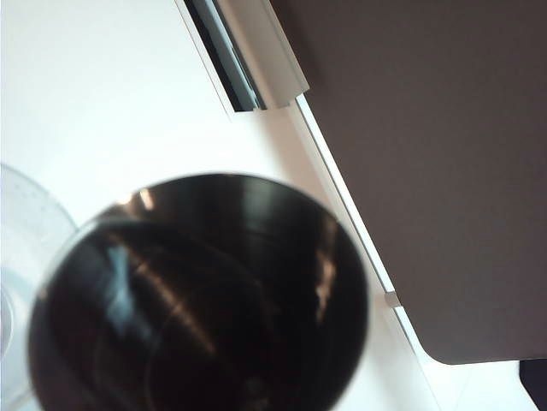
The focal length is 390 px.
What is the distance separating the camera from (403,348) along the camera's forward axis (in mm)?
553

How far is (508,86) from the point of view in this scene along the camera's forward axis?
1.294 ft

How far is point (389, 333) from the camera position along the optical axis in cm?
54.1

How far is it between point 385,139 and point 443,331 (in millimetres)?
263

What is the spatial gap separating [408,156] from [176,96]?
0.282 m

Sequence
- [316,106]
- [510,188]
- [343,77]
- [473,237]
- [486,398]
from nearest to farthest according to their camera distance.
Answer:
[510,188], [473,237], [343,77], [316,106], [486,398]

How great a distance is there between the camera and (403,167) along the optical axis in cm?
48.6

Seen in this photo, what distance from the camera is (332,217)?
20.79 inches

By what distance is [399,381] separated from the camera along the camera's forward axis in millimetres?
519

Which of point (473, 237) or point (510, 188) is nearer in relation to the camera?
point (510, 188)

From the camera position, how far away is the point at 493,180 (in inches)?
16.78

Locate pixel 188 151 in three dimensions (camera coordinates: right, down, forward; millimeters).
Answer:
(-93, -55, 404)

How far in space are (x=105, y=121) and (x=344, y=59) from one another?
0.301 m

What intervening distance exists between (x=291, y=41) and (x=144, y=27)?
20.3 centimetres

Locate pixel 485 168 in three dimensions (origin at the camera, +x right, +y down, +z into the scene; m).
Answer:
(0.226, -0.039, 0.428)

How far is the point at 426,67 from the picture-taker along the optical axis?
1.434ft

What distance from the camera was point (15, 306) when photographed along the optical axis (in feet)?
0.838

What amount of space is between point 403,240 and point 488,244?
100 mm

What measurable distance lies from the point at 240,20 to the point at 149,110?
0.233 meters

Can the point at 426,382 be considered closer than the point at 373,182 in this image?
No

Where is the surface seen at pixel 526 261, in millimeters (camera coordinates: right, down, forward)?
(272, 63, 428)

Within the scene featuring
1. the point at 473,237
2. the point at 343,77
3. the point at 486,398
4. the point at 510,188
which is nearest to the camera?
the point at 510,188

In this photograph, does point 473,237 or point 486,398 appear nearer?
point 473,237
